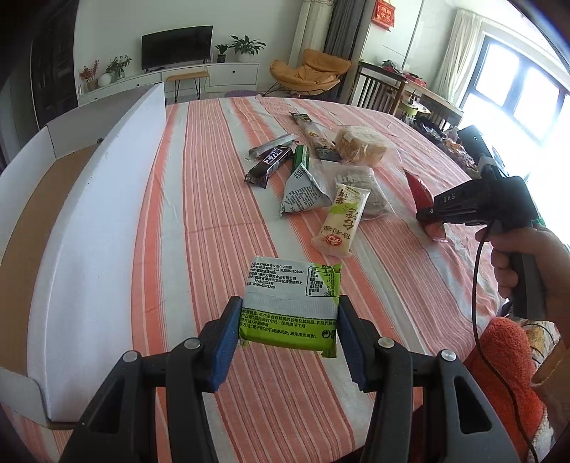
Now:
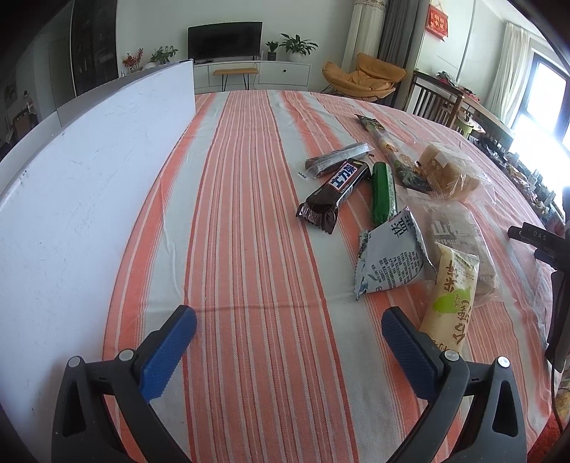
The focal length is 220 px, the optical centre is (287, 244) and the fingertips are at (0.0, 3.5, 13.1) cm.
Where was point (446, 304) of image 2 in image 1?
[337, 210]
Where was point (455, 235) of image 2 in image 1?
[352, 182]
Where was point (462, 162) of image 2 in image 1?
[367, 136]
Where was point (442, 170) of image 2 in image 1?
[349, 144]
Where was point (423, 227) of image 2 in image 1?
[331, 180]
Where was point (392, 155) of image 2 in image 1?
[313, 139]
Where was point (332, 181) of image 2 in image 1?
[265, 159]
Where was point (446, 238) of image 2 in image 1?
[344, 183]
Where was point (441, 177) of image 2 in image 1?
[348, 149]
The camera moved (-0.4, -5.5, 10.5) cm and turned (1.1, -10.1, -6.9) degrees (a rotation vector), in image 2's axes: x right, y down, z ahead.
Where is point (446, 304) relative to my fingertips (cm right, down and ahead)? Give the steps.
In image 1: (337, 210)
Lens distortion: too large to triangulate
Estimated depth ≈ 10.1 cm
Right of the camera ≈ 9.4 cm
Down from the camera ≈ 3.6 cm
Offset = (right, down, depth) - fingertips = (9.4, 3.6, 10.1) - (0.0, 3.5, 13.1) = (9.4, 0.1, -3.0) cm
If I closed now, would that point be between the fingertips? no
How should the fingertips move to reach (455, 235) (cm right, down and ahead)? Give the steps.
In image 1: (352, 182)
Lens distortion: too large to triangulate
Estimated depth ≈ 14.9 cm
Right of the camera ≈ 14.6 cm
Down from the camera ≈ -0.7 cm
Offset = (right, down, depth) - fingertips = (14.6, -0.7, 14.9) - (0.0, 3.5, 13.1) = (14.6, -4.2, 1.8) cm
If I closed now, would that point be between the fingertips? no
